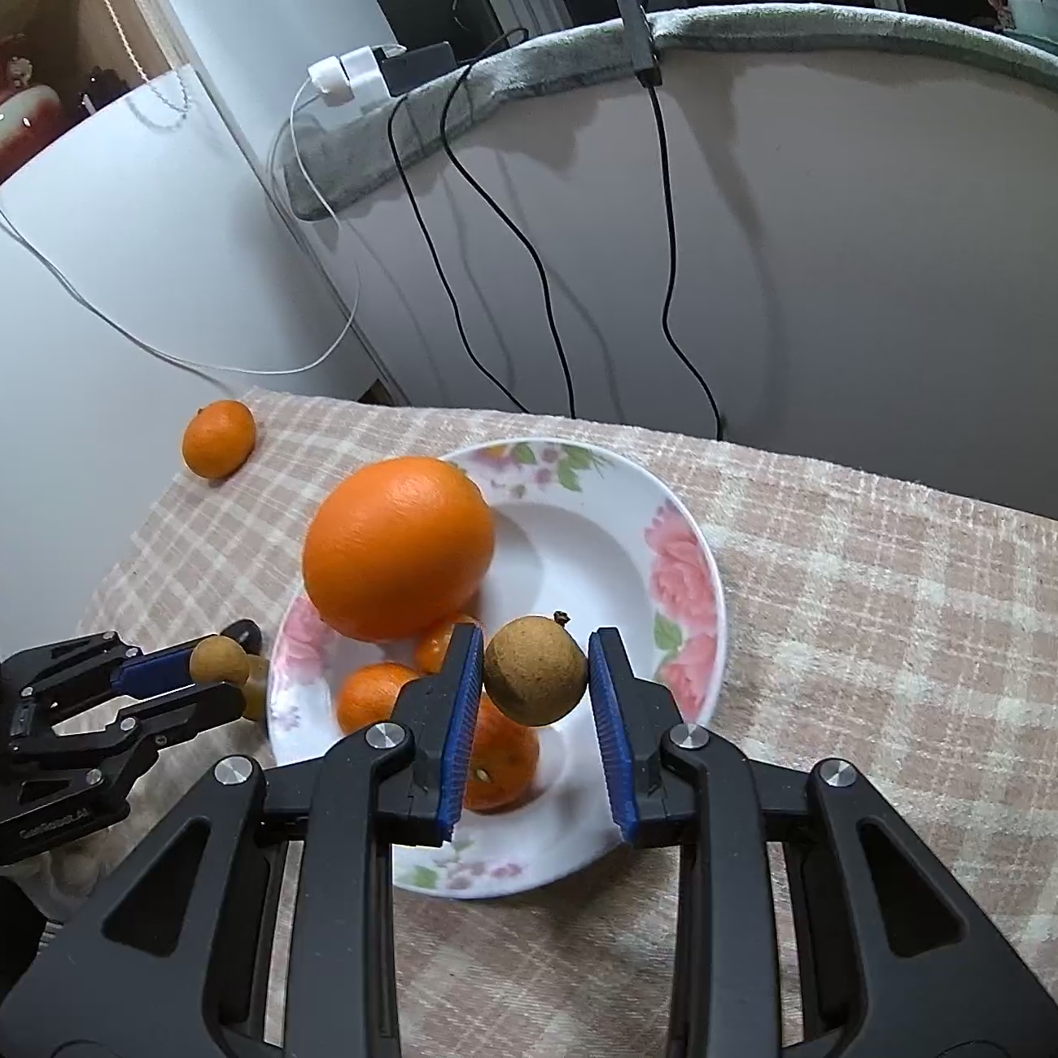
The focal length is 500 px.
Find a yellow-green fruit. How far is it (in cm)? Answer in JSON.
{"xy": [533, 674], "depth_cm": 11.2}
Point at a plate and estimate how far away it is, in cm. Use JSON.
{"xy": [596, 541], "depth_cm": 19.0}
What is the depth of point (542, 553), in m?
0.20
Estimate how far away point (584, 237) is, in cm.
34.7
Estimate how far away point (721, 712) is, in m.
0.15
